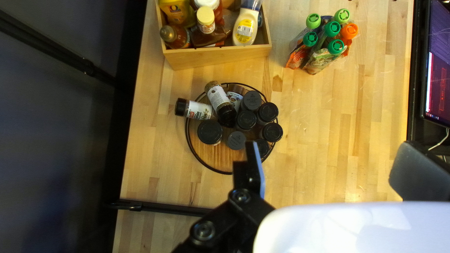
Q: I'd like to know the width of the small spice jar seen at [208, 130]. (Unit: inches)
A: The small spice jar seen at [208, 130]: about 2.1 in.
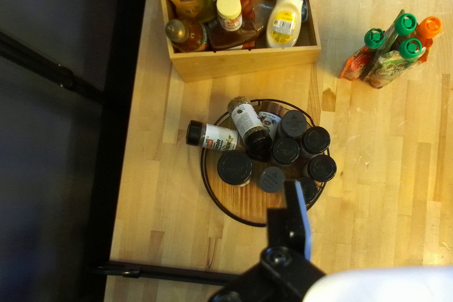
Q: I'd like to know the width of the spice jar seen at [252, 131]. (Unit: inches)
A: The spice jar seen at [252, 131]: about 1.7 in.
